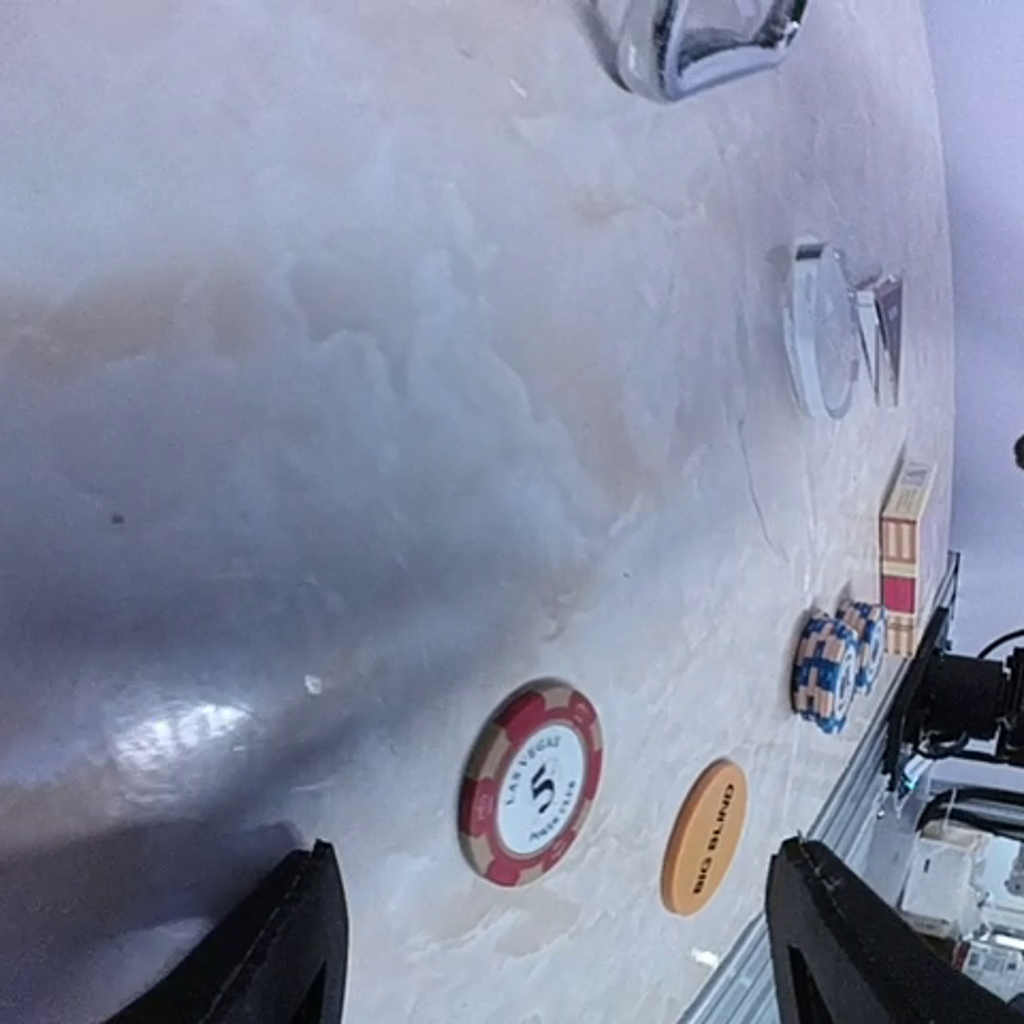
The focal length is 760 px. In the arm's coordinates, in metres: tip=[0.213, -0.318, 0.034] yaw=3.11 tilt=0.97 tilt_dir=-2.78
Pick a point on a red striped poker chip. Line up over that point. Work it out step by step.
Red striped poker chip: at (532, 777)
Going straight down, the gripper lands at: (409, 822)
Error right in the image ~ 0.029 m
Error up in the image ~ -0.003 m
Image right, in the arm's axes = (cos(yaw), sin(yaw)) = (cos(3.11), sin(3.11)) = (-1.000, 0.032)
Image up, in the arm's axes = (-sin(yaw), cos(yaw)) = (-0.032, -1.000)
Move = error right * image right + error up * image up = 0.029 * (-1.000, 0.032) + (-0.003) * (-0.032, -1.000) = (-0.029, 0.004) m
New position = tip + move = (0.213, -0.318) + (-0.029, 0.004) = (0.184, -0.314) m
Length of the move = sqrt((-0.029)**2 + 0.004**2) = 0.029 m
Already lined up (within 0.02 m)? 0.029 >= 0.02, so no
